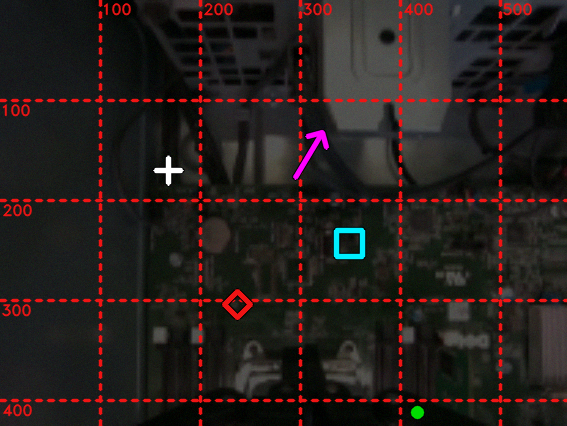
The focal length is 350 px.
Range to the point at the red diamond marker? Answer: 207 millimetres.
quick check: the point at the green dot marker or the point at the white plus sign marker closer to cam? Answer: The point at the green dot marker.
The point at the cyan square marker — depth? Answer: 210 millimetres.
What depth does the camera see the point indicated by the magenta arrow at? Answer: 145 millimetres.
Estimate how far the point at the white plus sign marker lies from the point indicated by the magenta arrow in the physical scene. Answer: 120 millimetres.
